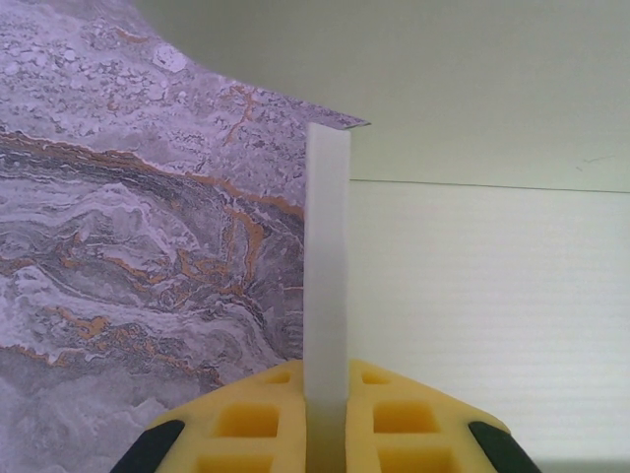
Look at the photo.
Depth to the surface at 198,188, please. 116 mm from the camera.
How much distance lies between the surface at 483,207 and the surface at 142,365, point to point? Around 110 mm.
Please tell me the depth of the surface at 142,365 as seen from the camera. Approximately 104 mm.
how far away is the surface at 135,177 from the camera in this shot I'd estimate 113 mm.
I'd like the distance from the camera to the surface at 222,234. Roughly 114 mm from the viewpoint.
